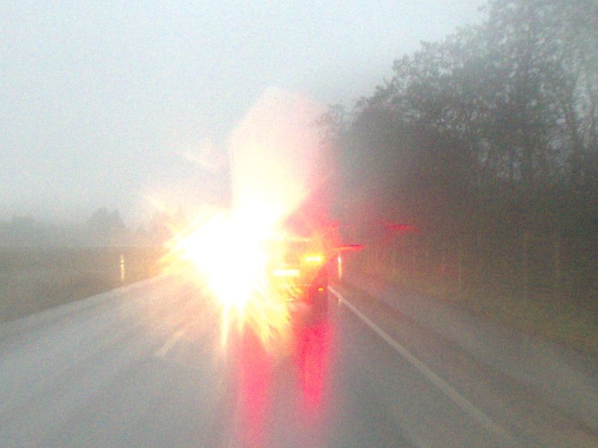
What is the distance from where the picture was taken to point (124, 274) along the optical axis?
143ft

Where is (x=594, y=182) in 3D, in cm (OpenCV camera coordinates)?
(850, -112, 3172)

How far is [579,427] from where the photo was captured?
33.4ft

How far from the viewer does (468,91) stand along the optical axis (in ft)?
128

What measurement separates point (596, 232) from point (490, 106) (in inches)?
408

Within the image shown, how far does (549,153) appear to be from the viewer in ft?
110

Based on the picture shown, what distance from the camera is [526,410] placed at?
10.7 m

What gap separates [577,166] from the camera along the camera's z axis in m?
31.4

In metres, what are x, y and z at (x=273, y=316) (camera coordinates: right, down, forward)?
(-0.49, 1.74, 21.74)

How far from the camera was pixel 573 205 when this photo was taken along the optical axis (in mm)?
30725

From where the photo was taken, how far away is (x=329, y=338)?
2175 centimetres

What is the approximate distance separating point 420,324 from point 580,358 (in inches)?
159

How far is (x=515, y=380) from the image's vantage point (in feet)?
44.6

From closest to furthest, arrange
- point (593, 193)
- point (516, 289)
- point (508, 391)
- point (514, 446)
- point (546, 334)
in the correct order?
point (514, 446), point (508, 391), point (546, 334), point (593, 193), point (516, 289)

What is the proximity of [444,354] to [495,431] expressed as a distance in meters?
6.32

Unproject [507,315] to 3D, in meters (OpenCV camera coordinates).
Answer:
(4.73, 1.98, 25.01)

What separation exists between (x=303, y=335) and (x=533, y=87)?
2011cm

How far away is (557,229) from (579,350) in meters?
14.4

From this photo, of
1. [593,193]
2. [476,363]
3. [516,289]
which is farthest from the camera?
[516,289]

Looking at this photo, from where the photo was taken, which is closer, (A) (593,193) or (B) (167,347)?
(B) (167,347)

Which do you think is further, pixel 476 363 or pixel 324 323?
pixel 324 323

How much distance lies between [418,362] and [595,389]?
2.40m

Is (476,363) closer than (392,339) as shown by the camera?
Yes
